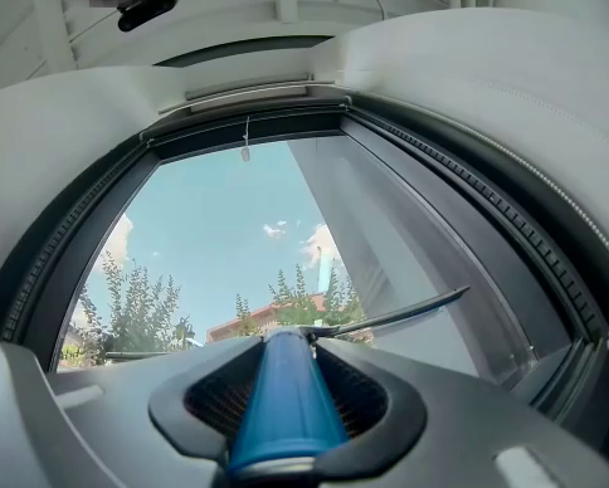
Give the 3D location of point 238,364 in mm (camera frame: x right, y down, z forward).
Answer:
(-29, 54, 73)

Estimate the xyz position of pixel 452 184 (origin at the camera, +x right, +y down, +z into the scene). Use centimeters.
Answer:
(23.2, -9.2, 25.1)

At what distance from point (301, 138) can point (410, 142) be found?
1.291ft

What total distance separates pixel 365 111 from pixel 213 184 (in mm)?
477

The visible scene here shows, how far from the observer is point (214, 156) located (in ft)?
1.816

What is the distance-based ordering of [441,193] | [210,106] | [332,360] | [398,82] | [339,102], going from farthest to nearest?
1. [210,106]
2. [339,102]
3. [398,82]
4. [441,193]
5. [332,360]

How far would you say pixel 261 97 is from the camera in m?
0.972

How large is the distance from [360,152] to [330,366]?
0.555 meters

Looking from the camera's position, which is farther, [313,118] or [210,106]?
[210,106]

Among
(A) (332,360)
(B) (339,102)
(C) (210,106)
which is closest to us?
(A) (332,360)

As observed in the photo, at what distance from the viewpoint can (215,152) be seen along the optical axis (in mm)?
559

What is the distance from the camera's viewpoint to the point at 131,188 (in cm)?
37.7

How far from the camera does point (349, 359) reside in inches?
2.82

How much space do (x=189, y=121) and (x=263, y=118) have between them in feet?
0.757

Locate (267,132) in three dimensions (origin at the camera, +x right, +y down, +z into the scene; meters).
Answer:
(-0.115, -0.358, 0.551)

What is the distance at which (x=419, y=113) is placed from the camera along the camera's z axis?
1.057 feet

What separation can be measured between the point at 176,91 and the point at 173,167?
0.625m

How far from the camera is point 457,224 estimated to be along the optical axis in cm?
25.4

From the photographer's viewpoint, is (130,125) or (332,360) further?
(130,125)

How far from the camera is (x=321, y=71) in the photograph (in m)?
0.784

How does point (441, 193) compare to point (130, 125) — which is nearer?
point (441, 193)

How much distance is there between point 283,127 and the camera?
0.548 metres

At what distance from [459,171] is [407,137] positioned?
0.140 metres
